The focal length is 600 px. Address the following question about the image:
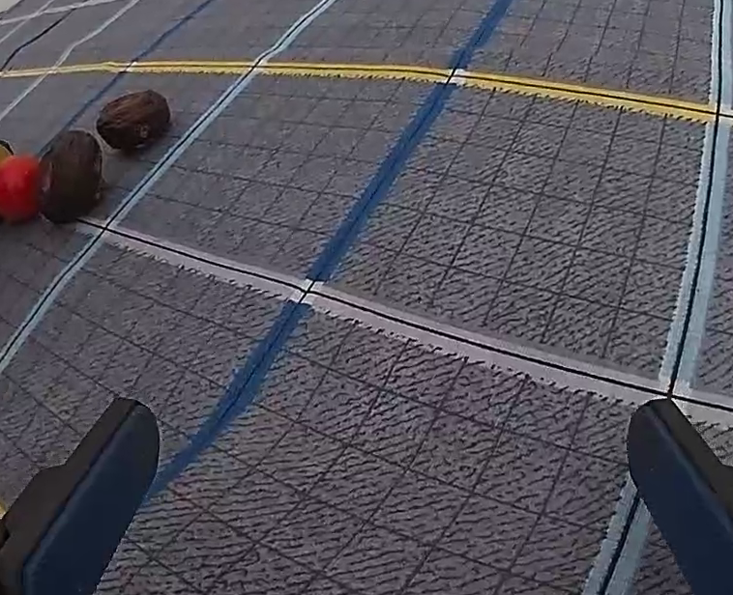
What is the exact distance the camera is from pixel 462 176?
18.9cm

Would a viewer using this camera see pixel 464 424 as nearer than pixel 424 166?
Yes

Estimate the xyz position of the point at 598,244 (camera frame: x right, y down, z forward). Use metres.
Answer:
(0.065, -0.014, 0.158)

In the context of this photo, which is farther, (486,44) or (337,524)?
(486,44)

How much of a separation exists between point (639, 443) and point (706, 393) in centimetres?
3.5

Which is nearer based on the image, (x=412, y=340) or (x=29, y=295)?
(x=412, y=340)

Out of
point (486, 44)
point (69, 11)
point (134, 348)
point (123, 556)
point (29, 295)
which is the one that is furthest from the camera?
point (69, 11)

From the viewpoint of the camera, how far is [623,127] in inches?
7.23

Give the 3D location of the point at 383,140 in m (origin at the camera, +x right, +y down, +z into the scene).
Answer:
(0.006, -0.057, 0.211)

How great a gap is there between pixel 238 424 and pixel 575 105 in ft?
0.509

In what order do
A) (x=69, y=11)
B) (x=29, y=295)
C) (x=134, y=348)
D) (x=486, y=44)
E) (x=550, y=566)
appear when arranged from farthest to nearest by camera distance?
1. (x=69, y=11)
2. (x=486, y=44)
3. (x=29, y=295)
4. (x=134, y=348)
5. (x=550, y=566)

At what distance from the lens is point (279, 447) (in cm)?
14.7

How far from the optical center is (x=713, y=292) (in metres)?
0.138

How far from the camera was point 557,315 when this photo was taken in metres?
0.149

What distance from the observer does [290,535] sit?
0.131 m

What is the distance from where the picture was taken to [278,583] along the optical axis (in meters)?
0.124

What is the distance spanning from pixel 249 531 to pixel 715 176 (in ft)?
0.551

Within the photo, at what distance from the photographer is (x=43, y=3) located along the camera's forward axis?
529 mm

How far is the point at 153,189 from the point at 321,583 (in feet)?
0.562

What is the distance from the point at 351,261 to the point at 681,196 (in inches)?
4.04

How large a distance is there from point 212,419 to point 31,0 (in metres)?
0.665

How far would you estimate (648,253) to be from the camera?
0.152m

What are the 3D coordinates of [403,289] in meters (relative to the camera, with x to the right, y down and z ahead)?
(0.010, -0.002, 0.168)
